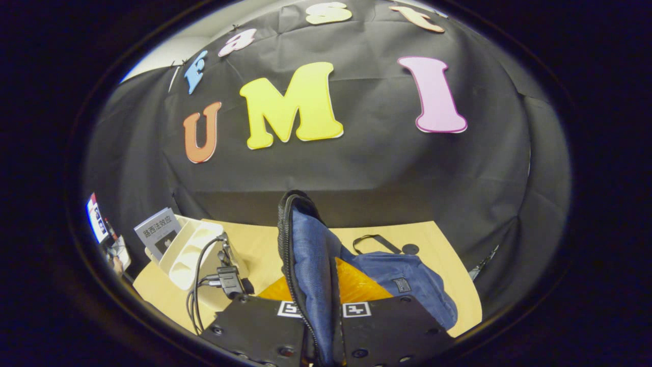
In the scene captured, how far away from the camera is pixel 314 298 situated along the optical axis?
69 mm

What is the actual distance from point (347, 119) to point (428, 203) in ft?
1.38

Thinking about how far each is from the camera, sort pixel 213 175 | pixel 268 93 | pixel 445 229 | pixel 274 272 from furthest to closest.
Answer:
pixel 213 175 > pixel 445 229 > pixel 268 93 > pixel 274 272

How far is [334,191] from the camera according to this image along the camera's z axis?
526mm

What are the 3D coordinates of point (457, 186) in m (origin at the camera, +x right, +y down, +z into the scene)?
(0.450, -0.005, 0.428)

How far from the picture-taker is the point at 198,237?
0.30m

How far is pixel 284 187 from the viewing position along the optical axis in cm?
56.1

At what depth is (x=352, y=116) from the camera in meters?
0.43

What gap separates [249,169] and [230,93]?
0.39m

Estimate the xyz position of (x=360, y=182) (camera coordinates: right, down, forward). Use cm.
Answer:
(10.4, -2.1, 49.6)

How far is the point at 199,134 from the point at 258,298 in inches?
32.66

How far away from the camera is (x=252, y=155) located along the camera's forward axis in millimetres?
548

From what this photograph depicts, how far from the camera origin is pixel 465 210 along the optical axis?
44.1 cm

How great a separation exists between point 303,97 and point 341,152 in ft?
0.78

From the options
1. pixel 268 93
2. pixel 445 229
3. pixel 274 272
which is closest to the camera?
pixel 274 272

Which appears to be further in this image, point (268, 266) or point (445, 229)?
point (445, 229)

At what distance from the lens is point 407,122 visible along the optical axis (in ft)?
1.27

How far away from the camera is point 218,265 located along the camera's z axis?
27.2 cm

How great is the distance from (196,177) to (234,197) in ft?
0.94

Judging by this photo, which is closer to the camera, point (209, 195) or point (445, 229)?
point (445, 229)

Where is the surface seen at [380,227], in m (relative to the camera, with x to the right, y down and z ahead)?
(0.203, 0.170, 0.579)

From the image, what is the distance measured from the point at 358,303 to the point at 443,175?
52.4cm
